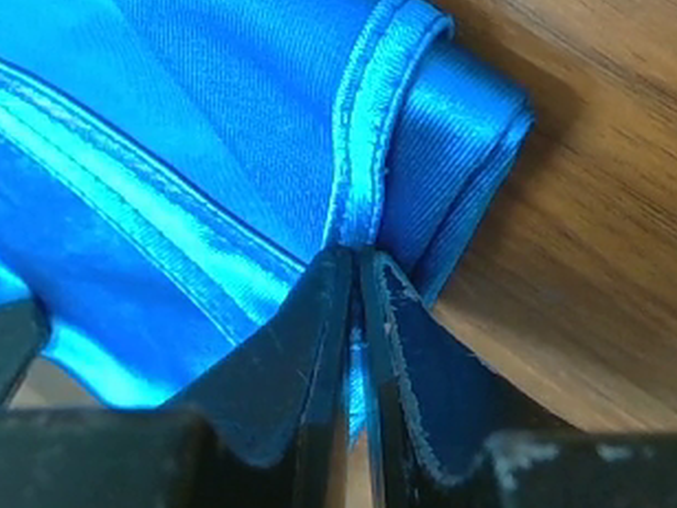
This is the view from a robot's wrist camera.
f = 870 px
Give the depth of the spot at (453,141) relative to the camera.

It's roughly 0.11 metres from the lens.

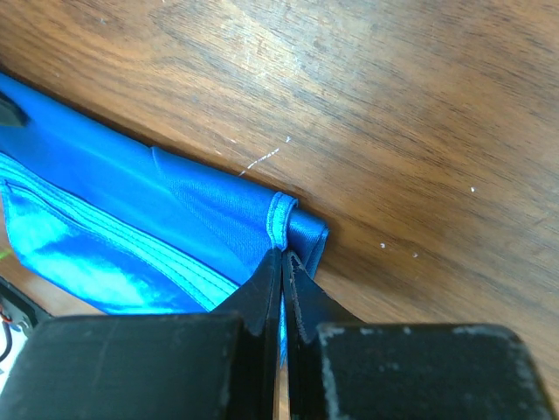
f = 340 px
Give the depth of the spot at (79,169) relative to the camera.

It's roughly 0.19 metres from the lens.

